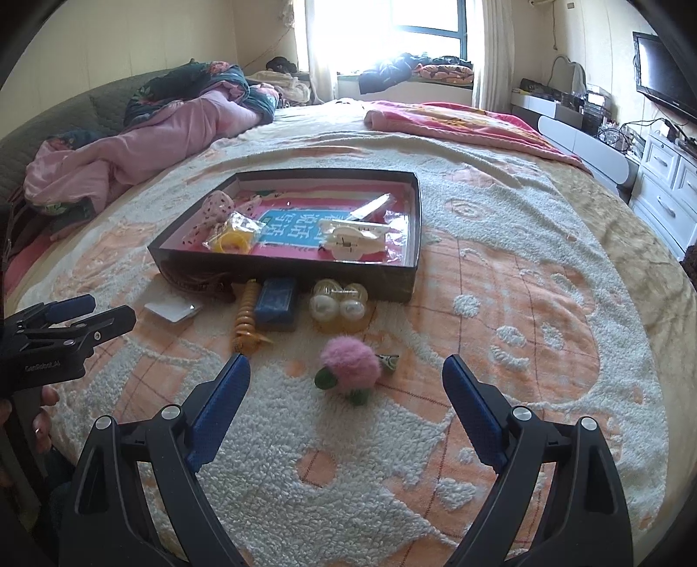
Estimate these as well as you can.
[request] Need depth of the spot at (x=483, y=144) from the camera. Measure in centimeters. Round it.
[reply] 63 cm
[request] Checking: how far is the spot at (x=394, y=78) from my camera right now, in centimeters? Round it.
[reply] 202 cm
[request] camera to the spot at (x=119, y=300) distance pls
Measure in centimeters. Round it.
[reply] 24 cm
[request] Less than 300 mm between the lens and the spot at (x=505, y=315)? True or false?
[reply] true
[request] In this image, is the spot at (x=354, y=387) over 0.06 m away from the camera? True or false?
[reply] true
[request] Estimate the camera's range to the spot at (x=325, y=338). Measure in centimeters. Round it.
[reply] 21 cm
